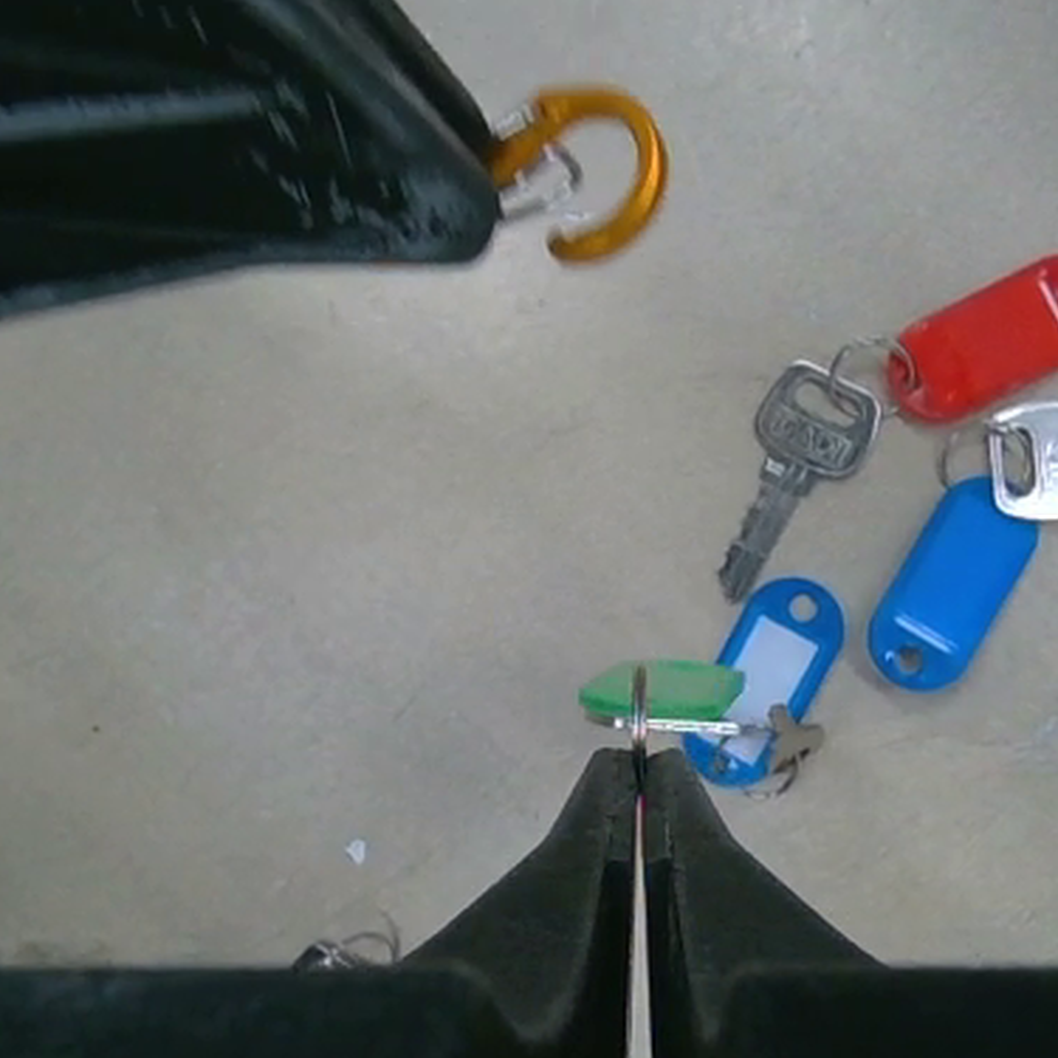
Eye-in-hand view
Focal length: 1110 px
(1) Which vertical direction in the image is the orange clip from the blue tag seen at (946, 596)? Answer up or down.
Solution: up
(2) The blue tag wider than 4.9 cm? True or false?
Solution: false
(3) left or right: which way does the blue tag go to reach the orange clip?
Solution: left
(4) If the gripper picked up the orange clip, would it bring it closer to the camera or farther from the camera to place it at the blue tag?
Solution: farther
